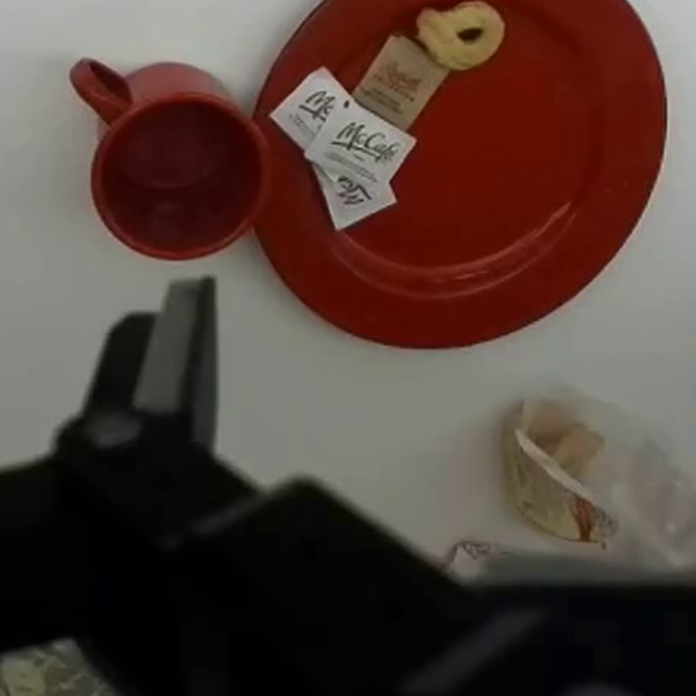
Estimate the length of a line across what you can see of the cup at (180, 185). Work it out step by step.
True span: about 10.8 cm
Opposite edges: (159, 64), (193, 259)
Span in pixels = sqrt((193 - 159)^2 + (259 - 64)^2) = 198 px
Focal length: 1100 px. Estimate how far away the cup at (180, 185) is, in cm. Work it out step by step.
Distance = focal length * true span / span in pixels = 1100 * 10.8 / 198 = 60.0 cm
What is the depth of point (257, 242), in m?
0.658
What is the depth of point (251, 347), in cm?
68.4
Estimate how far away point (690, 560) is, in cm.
67.7
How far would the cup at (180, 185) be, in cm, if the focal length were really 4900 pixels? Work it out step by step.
Distance = focal length * true span / span in pixels = 4900 * 10.8 / 198 = 267.3 cm
